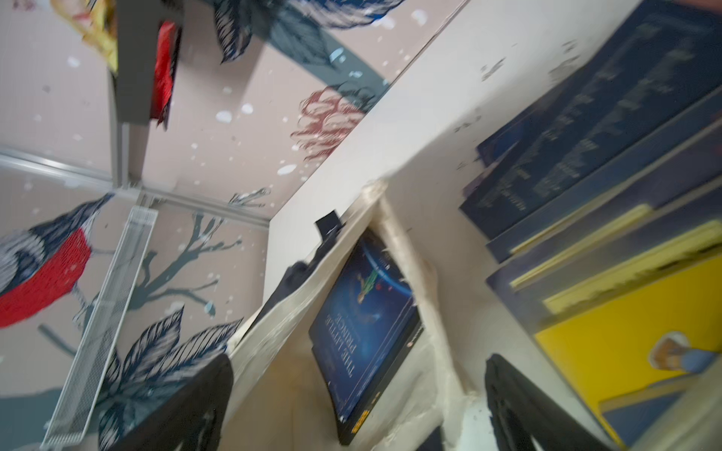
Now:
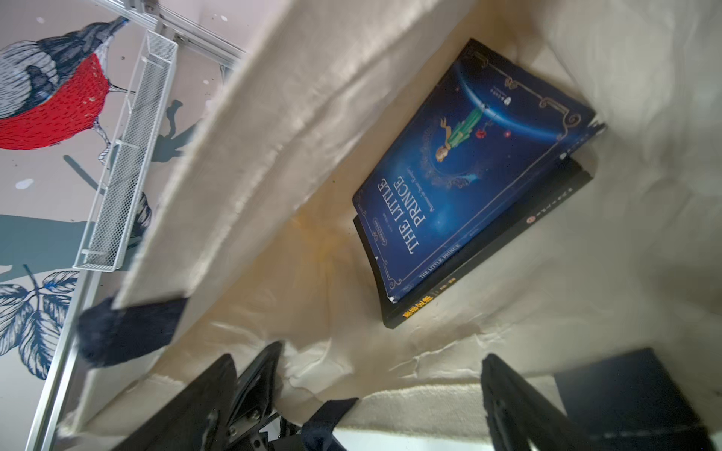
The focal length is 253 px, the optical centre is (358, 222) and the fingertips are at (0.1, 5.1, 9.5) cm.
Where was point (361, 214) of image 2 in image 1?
[316, 345]
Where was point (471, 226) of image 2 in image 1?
[381, 352]
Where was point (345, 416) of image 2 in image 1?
out of view
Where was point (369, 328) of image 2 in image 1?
[328, 450]
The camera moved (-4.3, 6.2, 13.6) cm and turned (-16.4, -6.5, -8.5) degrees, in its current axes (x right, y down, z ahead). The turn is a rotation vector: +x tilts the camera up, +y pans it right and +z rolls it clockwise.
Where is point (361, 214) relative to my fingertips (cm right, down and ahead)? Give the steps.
In image 1: (316, 345)
Lens distortion: small, but non-square pixels can throw off triangulation
Depth ≈ 33.2 cm
Right of the camera = (x − centre x) × depth ÷ focal length = (361 − 358) × 33.2 ÷ 253 = 0.4 cm
Down from the camera = (y − centre y) × depth ÷ focal length = (214 − 222) × 33.2 ÷ 253 = -1.0 cm
Offset = (right, down, depth) − fingertips = (0.4, -1.0, 33.2) − (0.1, 5.1, 9.5) = (0.3, -6.1, 23.7) cm
Between the fingers? no
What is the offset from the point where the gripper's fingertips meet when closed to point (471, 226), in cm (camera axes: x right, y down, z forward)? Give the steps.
In image 1: (381, 352)
Lens distortion: small
Without the rotation = (381, 352) rotated by (16.4, 6.5, 8.5) degrees = (394, 275)
Parallax in x = 394 − 471 = -77 px
Pixels from centre = 394 − 358 = 36 px
Depth = (focal length × move right − pixels from centre × move ahead) ÷ parallax = (253 × (-4.3) − 36 × 13.6) ÷ (-77) = (-1087.9 − 489.6) ÷ (-77) = -1577.5 ÷ (-77) = 20.5 cm
Right of the camera = (x − centre x) × depth ÷ focal length = (471 − 358) × 20.5 ÷ 253 = 9.2 cm
Down from the camera = (y − centre y) × depth ÷ focal length = (226 − 222) × 20.5 ÷ 253 = 0.3 cm
Offset = (right, down, depth) − fingertips = (9.2, 0.3, 20.5) − (0.1, 5.1, 9.5) = (9.1, -4.8, 11.0) cm
Between the fingers? no
